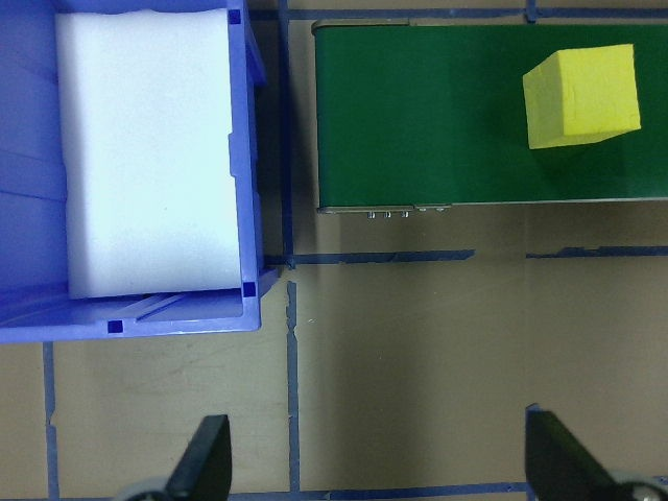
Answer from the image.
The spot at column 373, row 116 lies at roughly 40.0 cm from the camera.
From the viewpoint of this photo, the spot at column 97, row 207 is 43.1 cm away.
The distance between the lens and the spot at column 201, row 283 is 43.5 cm.
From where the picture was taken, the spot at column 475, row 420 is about 48.1 cm away.
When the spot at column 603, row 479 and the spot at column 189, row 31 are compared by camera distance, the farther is the spot at column 189, row 31.
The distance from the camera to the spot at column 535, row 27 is 40.0 cm.
